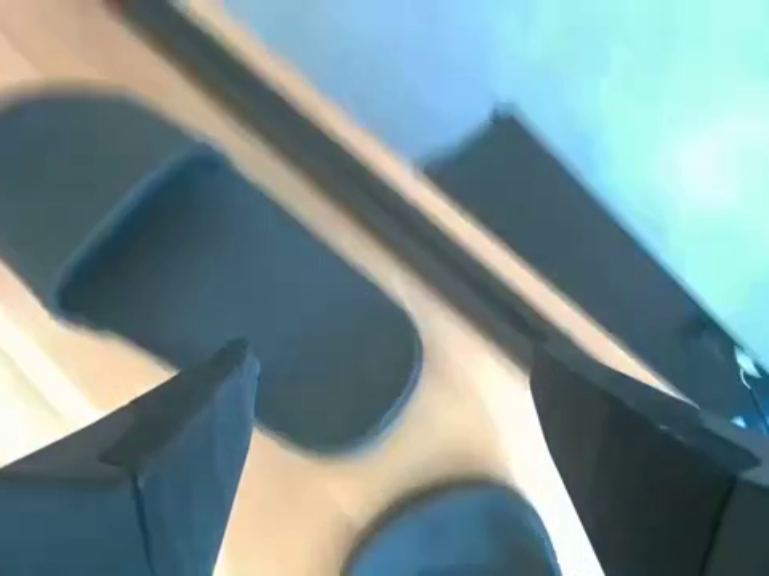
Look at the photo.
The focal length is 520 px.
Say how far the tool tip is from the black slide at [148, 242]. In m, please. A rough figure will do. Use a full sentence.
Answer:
From the end effector fingertips to the black slide at [148, 242] it is 0.16 m.
